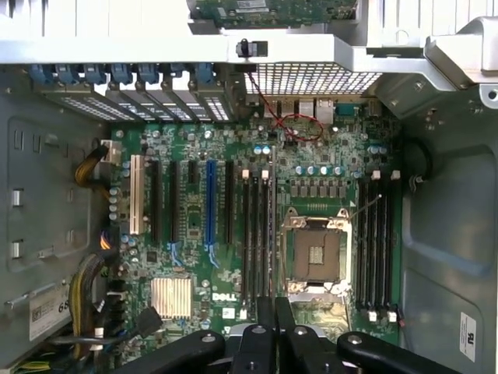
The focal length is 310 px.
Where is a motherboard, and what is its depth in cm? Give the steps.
Pixel: (230, 213)
Opposite edges: (120, 239), (400, 220)
Span in the image = sqrt((400 - 120)^2 + (239 - 220)^2) = 281 px
Actual span ≈ 30.7 cm
Depth = focal length * actual span / span in the image = 310 * 30.7 / 281 = 33.9 cm
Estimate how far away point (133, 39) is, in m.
0.19
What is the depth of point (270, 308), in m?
0.12
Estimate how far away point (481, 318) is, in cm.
20.9
